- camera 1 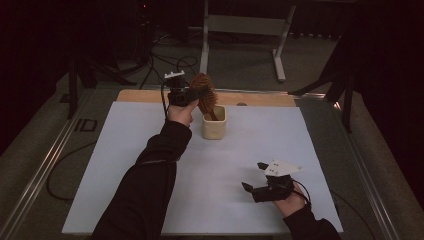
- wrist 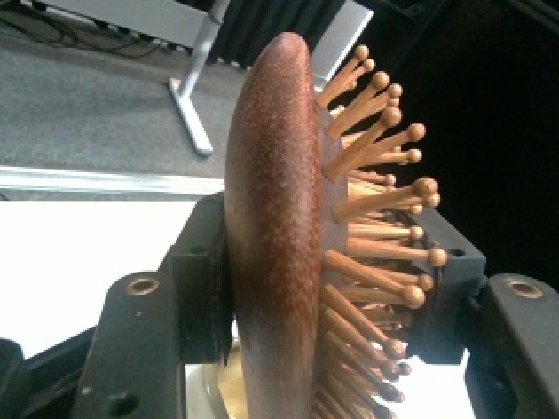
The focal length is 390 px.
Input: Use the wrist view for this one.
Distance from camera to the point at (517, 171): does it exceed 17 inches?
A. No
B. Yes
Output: B
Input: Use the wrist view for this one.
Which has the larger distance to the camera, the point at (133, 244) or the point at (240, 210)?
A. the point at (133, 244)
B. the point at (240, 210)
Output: A
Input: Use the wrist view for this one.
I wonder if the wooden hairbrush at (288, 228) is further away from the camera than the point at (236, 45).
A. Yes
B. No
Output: B
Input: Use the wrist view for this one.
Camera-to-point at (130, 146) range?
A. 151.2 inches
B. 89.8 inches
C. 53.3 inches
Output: C
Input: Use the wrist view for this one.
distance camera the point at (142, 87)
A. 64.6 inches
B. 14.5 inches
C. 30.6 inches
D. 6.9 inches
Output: A
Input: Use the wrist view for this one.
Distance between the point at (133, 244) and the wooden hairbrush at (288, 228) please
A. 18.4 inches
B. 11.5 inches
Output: B
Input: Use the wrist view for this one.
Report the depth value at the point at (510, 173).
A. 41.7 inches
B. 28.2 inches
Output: A
